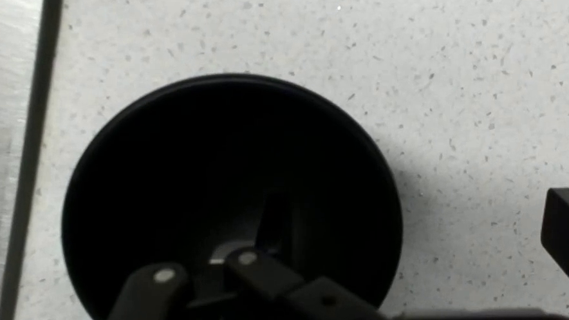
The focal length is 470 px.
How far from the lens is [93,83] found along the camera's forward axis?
0.736 ft

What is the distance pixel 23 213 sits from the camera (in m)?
0.237

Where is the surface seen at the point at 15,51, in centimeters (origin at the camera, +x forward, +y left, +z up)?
(21.7, 11.5, 4.7)

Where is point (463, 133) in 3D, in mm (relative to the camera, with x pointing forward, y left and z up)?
(230, -90, 13)

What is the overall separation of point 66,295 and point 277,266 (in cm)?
18.0

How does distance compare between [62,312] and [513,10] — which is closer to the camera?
[513,10]

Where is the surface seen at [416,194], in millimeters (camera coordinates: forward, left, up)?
(238, -68, -18)

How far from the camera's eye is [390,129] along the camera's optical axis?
229 mm

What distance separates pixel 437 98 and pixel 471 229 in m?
0.074

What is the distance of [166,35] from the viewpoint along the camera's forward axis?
0.219 m

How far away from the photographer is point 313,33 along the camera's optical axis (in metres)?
0.218

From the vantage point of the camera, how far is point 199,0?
0.705 feet

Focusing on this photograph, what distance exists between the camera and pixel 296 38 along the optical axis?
0.717 feet

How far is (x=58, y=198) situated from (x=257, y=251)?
15.7cm

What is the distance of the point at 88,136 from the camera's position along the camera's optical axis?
0.231 meters

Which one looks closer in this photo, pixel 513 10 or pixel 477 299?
pixel 513 10

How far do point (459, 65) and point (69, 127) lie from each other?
186mm

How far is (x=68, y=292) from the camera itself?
0.820ft

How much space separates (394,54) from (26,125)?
17.2 cm

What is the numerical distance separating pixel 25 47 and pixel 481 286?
0.831 ft
